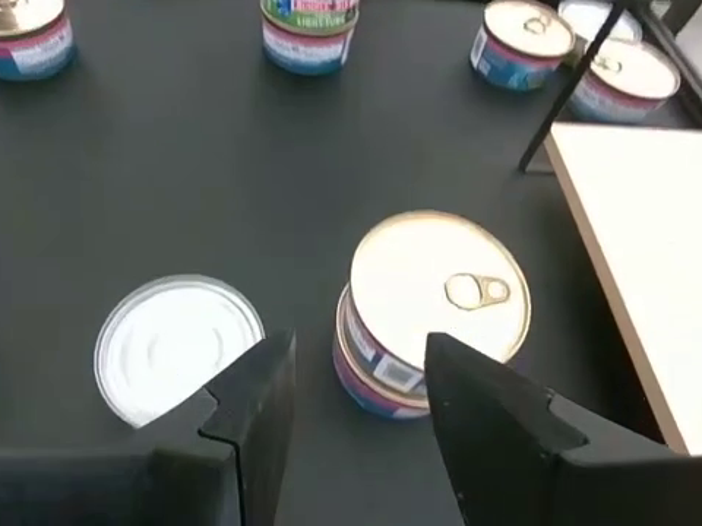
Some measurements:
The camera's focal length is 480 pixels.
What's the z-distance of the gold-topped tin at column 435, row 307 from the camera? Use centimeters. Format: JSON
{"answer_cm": 22.1}

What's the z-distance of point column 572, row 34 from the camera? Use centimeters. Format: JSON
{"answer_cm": 44.9}

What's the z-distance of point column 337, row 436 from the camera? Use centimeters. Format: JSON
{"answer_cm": 26.0}

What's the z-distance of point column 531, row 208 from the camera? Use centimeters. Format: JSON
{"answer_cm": 38.2}

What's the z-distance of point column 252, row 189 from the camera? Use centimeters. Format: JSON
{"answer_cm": 34.3}

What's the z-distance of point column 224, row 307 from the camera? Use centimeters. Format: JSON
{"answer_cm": 25.3}

